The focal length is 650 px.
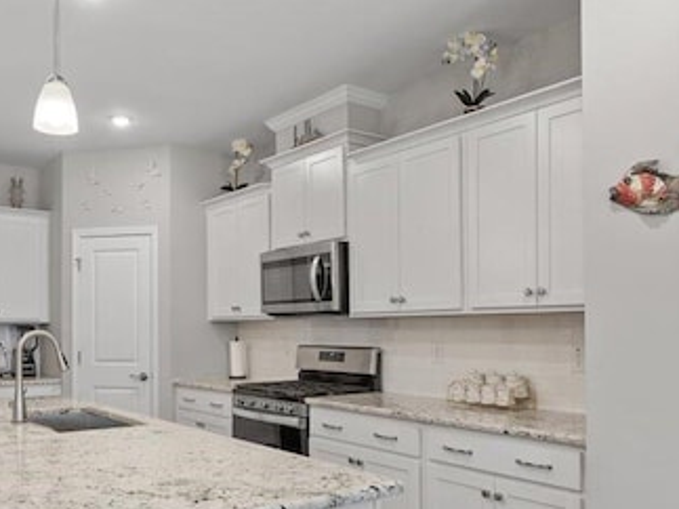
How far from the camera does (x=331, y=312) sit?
3.90 meters

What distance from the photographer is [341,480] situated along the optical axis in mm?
1552

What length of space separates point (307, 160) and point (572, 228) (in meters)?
1.82

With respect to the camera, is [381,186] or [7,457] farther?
[381,186]

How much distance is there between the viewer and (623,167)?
241cm

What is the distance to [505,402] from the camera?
10.5 ft

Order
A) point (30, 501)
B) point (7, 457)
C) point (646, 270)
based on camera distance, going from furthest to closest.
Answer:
1. point (646, 270)
2. point (7, 457)
3. point (30, 501)

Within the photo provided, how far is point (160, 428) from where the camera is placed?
2.36 meters

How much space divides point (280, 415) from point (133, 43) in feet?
7.12

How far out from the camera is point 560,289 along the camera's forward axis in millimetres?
2925

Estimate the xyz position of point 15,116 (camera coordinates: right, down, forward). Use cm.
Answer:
(-219, -93, 421)

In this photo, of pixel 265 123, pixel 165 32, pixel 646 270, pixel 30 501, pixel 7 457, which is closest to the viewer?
pixel 30 501

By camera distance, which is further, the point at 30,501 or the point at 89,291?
the point at 89,291

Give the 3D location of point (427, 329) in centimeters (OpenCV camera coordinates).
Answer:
(48, 44, 381)

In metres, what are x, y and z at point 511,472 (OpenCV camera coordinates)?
(0.67, 0.87, 2.65)

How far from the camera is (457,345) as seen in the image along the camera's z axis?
144 inches

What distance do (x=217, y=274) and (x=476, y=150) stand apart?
2403mm

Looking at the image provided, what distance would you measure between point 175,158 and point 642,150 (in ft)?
11.8

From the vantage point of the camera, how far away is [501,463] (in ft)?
8.85

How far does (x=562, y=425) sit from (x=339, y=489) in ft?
4.97

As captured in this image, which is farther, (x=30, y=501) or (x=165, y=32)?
(x=165, y=32)

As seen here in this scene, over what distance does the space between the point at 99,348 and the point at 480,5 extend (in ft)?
11.4

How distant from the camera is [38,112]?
6.53ft
